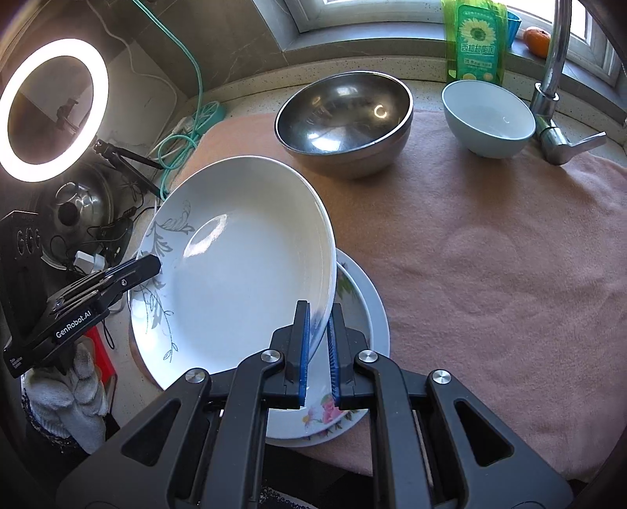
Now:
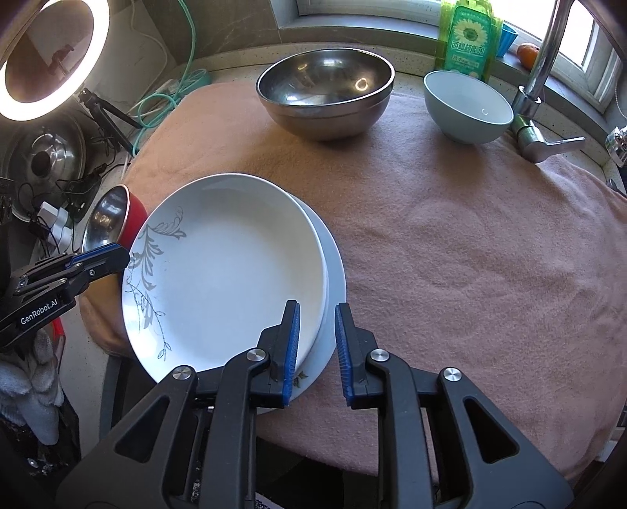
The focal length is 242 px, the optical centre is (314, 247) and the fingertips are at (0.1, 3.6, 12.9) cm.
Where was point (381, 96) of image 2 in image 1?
[403, 129]
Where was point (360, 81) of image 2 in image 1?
[378, 108]
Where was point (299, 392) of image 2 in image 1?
[351, 423]
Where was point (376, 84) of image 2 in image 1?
[395, 109]
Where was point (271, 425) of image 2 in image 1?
[328, 450]
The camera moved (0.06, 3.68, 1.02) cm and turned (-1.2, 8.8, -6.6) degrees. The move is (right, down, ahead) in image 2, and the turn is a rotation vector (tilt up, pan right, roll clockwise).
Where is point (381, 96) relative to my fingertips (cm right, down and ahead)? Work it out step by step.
Match in image 1: (403, 129)
Lens distortion: too large to triangulate
Depth ≈ 17.9 cm
Right of the camera ≈ 5.9 cm
Down from the camera ≈ -13.5 cm
From the fingertips = (right, down, depth) - fingertips = (5.9, -13.5, 17.9) - (0.1, 3.6, 12.9) = (5.8, -17.1, 5.0) cm
Is that point where the fingertips would close? no
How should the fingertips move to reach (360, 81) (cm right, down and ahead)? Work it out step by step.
Match in image 1: (378, 108)
Lens distortion: too large to triangulate
Depth ≈ 22.1 cm
Right of the camera ≈ 5.1 cm
Down from the camera ≈ -18.6 cm
From the fingertips = (right, down, depth) - fingertips = (5.1, -18.6, 22.1) - (0.1, 3.6, 12.9) = (5.0, -22.2, 9.2) cm
Is that point where the fingertips would close? no
